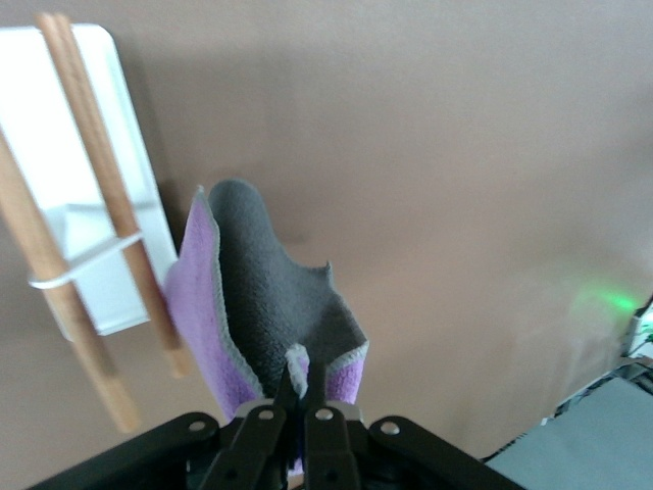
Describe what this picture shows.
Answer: A black gripper holds a folded purple and grey cloth above a plain brownish surface, with two wooden rods and a white panel on the left and a green glow on the right.
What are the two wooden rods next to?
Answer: A white panel
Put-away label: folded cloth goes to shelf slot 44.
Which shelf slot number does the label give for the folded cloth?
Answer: The label gives shelf slot 44.
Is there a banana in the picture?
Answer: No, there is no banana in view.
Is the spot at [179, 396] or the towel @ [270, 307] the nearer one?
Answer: The nearer one is the towel @ [270, 307].
